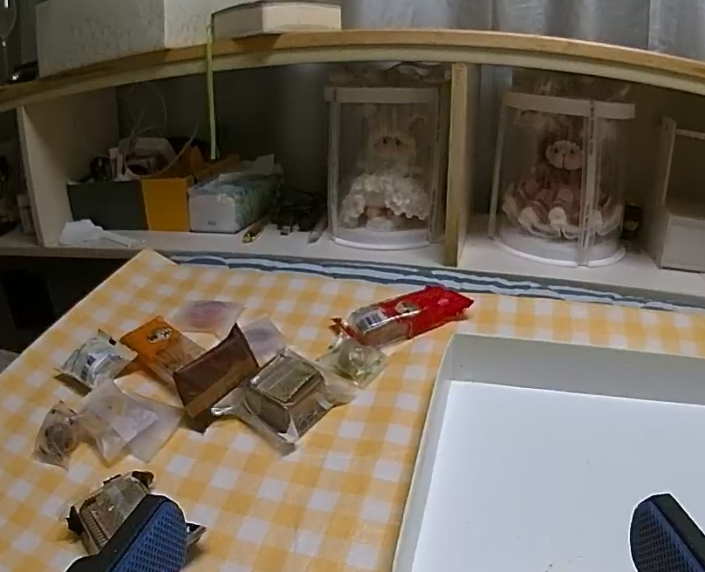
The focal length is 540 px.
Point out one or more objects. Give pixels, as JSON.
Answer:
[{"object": "white tray", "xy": [426, 470]}]

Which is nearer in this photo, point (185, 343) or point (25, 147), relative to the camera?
point (185, 343)

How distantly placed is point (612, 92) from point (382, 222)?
34.2 cm

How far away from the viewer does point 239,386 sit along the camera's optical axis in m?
0.424

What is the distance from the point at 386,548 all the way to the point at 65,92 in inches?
29.05

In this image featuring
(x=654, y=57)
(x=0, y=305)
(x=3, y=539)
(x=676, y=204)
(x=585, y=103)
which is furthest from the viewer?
(x=0, y=305)

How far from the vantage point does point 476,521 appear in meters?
0.329

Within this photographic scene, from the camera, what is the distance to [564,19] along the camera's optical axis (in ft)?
2.394

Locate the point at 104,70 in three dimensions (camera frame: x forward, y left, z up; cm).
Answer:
(64.6, 34.6, 30.4)

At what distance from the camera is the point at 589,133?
58.9 centimetres

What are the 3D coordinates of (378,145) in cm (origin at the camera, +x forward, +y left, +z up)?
(69.2, -3.1, 18.6)

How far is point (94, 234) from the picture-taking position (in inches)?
32.60

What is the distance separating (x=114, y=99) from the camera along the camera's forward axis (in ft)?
3.031

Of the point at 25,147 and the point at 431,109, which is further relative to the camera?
the point at 25,147

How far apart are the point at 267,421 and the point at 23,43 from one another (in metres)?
1.031

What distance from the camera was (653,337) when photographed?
1.572ft

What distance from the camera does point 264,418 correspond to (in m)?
0.412

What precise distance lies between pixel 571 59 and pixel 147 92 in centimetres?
76.3
